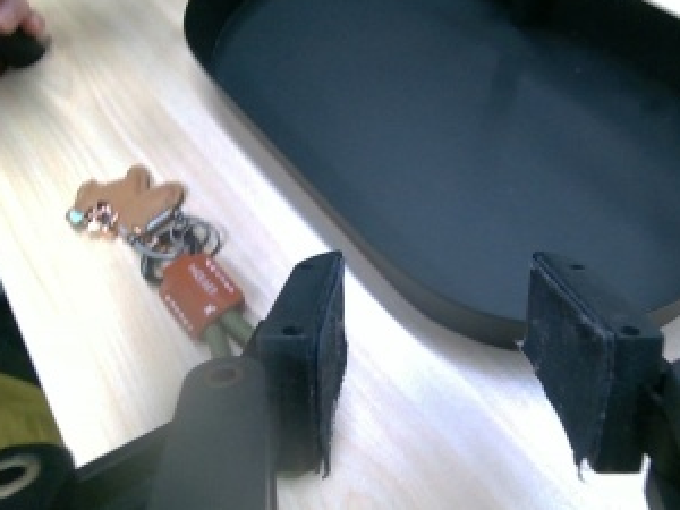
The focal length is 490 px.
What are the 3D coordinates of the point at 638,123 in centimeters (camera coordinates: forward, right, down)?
(19.7, 12.7, -5.6)

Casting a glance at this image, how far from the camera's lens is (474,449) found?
0.157 meters

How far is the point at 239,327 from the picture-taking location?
19.3 centimetres

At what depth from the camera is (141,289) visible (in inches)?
8.65

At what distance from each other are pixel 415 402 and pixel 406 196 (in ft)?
0.281

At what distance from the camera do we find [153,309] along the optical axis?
8.38 inches

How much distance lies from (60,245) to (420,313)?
17.2 cm

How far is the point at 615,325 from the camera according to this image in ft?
0.226

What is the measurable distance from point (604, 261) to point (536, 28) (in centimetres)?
13.5

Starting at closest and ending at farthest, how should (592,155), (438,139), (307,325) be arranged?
(307,325), (592,155), (438,139)

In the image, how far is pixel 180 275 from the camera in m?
0.208

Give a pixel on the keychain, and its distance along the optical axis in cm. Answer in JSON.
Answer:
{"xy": [162, 255], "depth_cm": 22.1}

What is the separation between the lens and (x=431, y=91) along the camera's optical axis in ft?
0.768

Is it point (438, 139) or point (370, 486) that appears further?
point (438, 139)

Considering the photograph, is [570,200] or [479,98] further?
[479,98]

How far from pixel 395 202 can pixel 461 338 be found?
6.5 cm

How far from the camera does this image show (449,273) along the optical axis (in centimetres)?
18.6

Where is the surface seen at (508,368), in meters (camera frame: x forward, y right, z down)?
(0.167, 0.059, 0.040)
